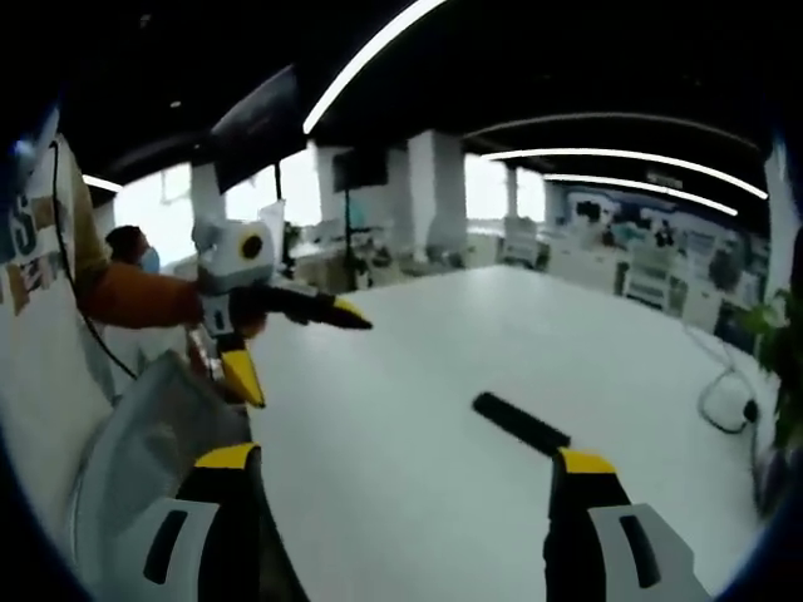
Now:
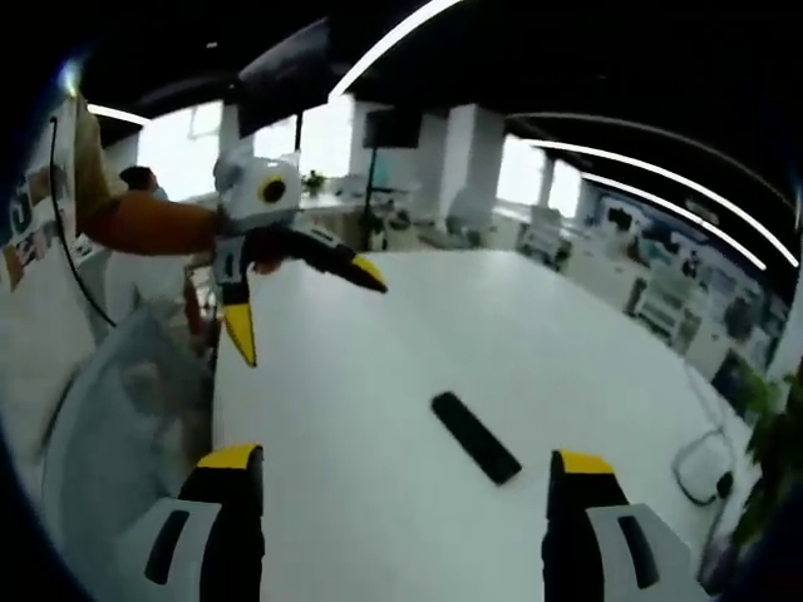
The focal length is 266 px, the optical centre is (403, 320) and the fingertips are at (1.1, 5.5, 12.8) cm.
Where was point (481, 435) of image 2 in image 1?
[525, 421]
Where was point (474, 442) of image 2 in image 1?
[520, 427]
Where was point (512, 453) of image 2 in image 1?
[558, 429]
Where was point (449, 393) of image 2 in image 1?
[487, 393]
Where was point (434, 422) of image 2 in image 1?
[477, 418]
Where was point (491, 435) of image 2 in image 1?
[533, 418]
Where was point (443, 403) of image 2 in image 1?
[483, 402]
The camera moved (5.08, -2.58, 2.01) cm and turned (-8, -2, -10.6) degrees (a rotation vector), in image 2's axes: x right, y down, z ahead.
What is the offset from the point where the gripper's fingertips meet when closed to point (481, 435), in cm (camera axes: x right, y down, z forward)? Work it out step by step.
Same point in image 1: (525, 421)
Lens distortion: too large to triangulate
Depth ≈ 29.9 cm
Right of the camera ≈ 9.7 cm
Down from the camera ≈ 14.4 cm
Offset = (right, down, depth) - fingertips = (9.7, 14.4, 29.9) - (1.1, 5.5, 12.8) = (8.6, 8.9, 17.1) cm
Would closing now pinch that exact spot? no
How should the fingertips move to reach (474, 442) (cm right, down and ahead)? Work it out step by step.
Same point in image 1: (520, 427)
Lens distortion: too large to triangulate
Depth ≈ 29.1 cm
Right of the camera ≈ 8.7 cm
Down from the camera ≈ 14.8 cm
Offset = (right, down, depth) - fingertips = (8.7, 14.8, 29.1) - (1.1, 5.5, 12.8) = (7.6, 9.3, 16.3) cm
Would closing now pinch that exact spot? no
